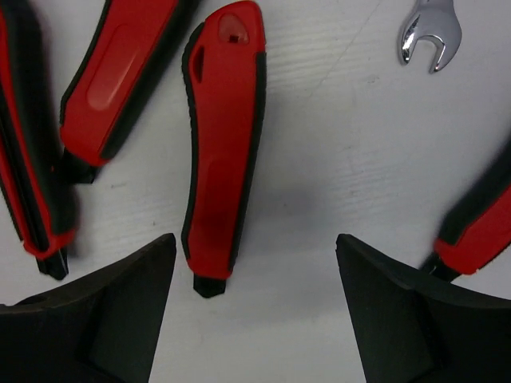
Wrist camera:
Query: Turning the picture a quarter turn clockwise, is the handle at column 224, row 59 then below or above the wrench at column 433, row 23?
Result: Above
Query: If a tag for the gripper must sit beside it facing the wrench at column 433, row 23, should it go on the gripper's left or right side?
Result: Right
